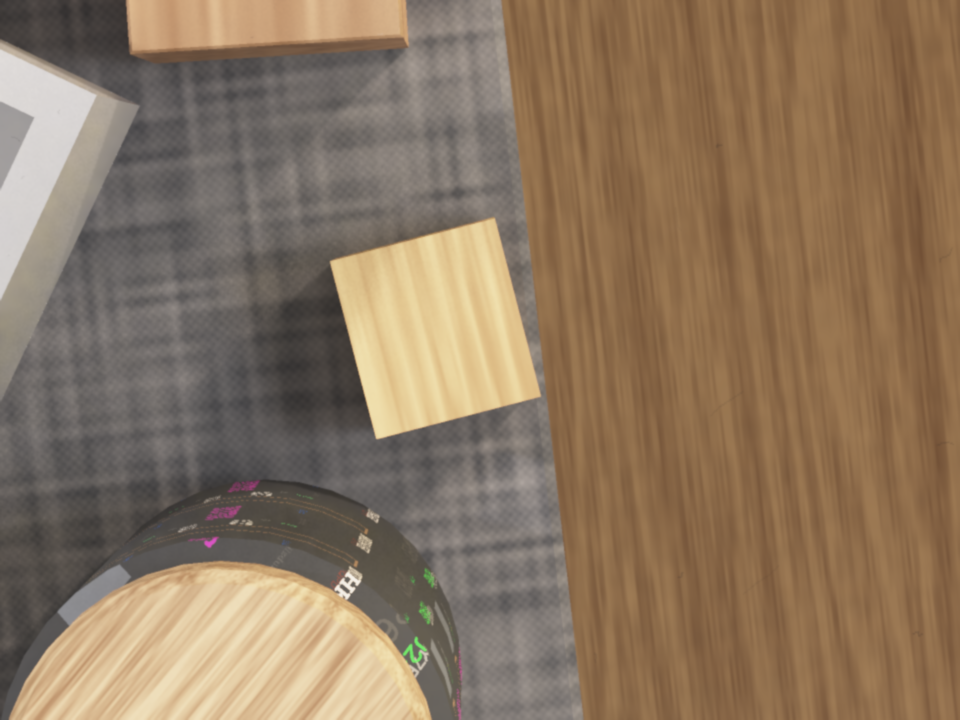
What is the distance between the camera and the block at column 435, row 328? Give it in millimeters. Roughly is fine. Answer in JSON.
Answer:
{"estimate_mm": 630}
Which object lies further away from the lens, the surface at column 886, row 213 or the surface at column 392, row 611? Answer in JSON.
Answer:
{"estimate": "surface at column 886, row 213"}
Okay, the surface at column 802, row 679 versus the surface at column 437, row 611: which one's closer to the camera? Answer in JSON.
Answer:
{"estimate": "surface at column 437, row 611"}
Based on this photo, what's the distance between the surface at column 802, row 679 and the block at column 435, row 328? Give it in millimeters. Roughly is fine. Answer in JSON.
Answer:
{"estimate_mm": 980}
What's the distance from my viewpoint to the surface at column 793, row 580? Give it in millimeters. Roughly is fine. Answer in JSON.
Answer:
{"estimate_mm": 1583}
